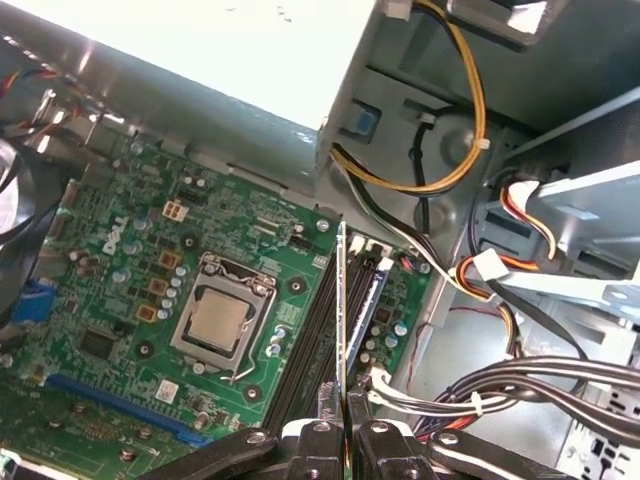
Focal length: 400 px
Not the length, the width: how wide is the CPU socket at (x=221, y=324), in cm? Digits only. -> 5.0
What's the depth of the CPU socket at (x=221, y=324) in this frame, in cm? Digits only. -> 25.1
